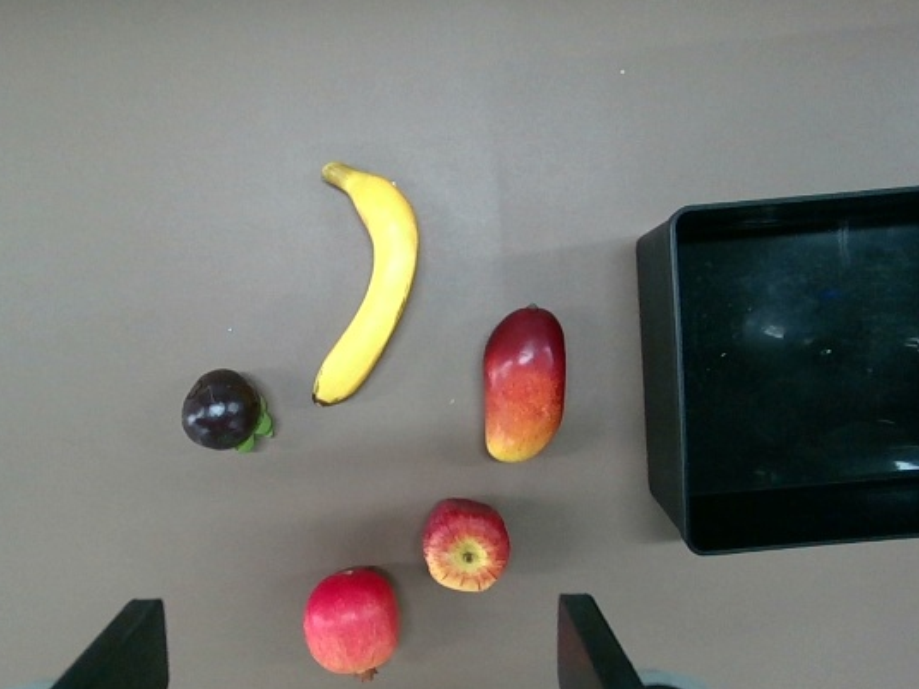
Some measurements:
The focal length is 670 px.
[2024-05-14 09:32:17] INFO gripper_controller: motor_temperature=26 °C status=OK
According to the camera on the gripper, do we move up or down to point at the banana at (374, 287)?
Up
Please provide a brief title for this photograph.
Assorted Fruit Beside a Container
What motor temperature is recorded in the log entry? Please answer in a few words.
26 °C
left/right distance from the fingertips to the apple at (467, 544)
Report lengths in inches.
Right 2.1 in
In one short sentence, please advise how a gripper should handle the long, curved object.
It should be grasped gently across the middle to avoid bruising it.
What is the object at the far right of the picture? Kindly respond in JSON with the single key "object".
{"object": "black tray"}
